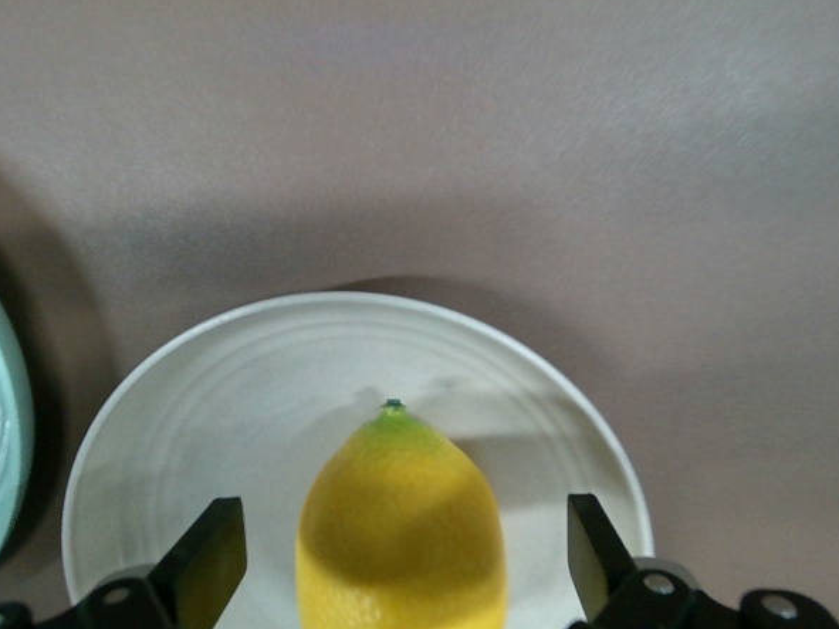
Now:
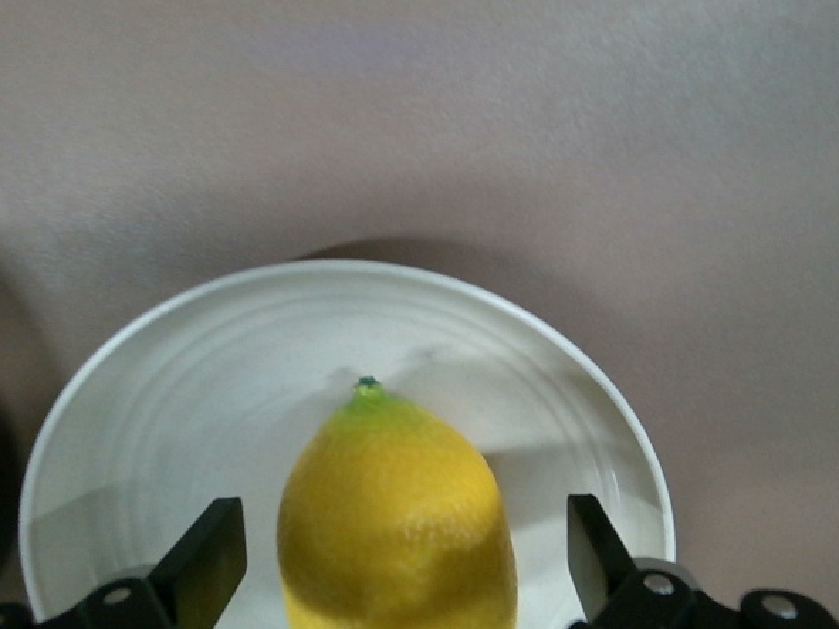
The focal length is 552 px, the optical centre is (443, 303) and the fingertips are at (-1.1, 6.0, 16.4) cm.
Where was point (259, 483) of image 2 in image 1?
[281, 482]
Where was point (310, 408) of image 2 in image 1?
[336, 419]
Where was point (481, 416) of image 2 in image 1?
[490, 446]
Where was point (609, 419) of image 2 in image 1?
[601, 459]
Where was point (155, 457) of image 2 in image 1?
[188, 449]
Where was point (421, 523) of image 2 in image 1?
[432, 534]
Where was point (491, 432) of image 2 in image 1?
[496, 460]
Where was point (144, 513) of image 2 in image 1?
[170, 498]
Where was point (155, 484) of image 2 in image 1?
[184, 473]
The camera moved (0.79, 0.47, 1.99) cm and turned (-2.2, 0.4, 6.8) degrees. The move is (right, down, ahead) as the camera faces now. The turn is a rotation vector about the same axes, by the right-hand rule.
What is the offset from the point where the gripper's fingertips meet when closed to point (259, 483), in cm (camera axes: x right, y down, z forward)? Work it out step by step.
Same point in image 1: (281, 482)
Lens distortion: small
Corrected for the turn = (281, 482) rotated by (2.2, -0.4, -6.8) degrees = (300, 477)
Shift in x = 300 - 259 = 41 px
Pixels from centre = 300 - 443 = -143 px
Depth = (focal length * move right - pixels from centre * move ahead) / shift = (552 * 0.79 - (-143) * 1.99) / 41 = (436.08 - (-284.57)) / 41 = 720.65 / 41 = 17.6 cm
Right of the camera = (x - centre x) * depth / focal length = (259 - 443) * 17.6 / 552 = -5.9 cm
Down from the camera = (y - centre y) * depth / focal length = (483 - 303) * 17.6 / 552 = 5.7 cm
Offset = (right, down, depth) - fingertips = (-5.9, 5.7, 17.6) - (-1.1, 6.0, 16.4) = (-4.8, -0.3, 1.2) cm
Between the fingers? maybe
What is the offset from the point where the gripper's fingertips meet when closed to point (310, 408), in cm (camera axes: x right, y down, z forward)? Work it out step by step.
Same point in image 1: (336, 419)
Lens distortion: small
Corrected for the turn = (336, 419) rotated by (2.2, -0.4, -6.8) degrees = (346, 409)
Shift in x = 346 - 310 = 36 px
Pixels from centre = 346 - 443 = -97 px
Depth = (focal length * move right - pixels from centre * move ahead) / shift = (552 * 0.79 - (-97) * 1.99) / 36 = (436.08 - (-193.03)) / 36 = 629.11 / 36 = 17.5 cm
Right of the camera = (x - centre x) * depth / focal length = (310 - 443) * 17.5 / 552 = -4.2 cm
Down from the camera = (y - centre y) * depth / focal length = (408 - 303) * 17.5 / 552 = 3.3 cm
Offset = (right, down, depth) - fingertips = (-4.2, 3.3, 17.5) - (-1.1, 6.0, 16.4) = (-3.1, -2.7, 1.1) cm
Between the fingers? no
